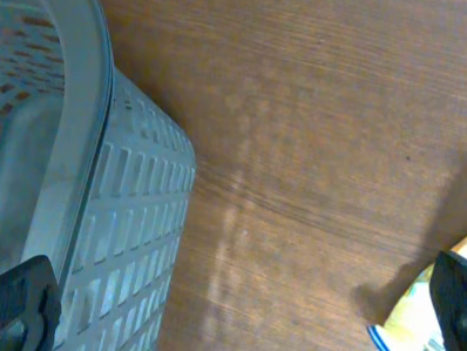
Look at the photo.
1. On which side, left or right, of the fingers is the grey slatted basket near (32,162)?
left
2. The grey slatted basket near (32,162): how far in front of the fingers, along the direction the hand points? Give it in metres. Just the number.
0.301
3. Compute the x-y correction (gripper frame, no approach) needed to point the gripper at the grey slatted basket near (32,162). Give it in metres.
left by 0.242, then down by 0.138
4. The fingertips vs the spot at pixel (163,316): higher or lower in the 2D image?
higher
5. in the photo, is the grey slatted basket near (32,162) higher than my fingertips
yes
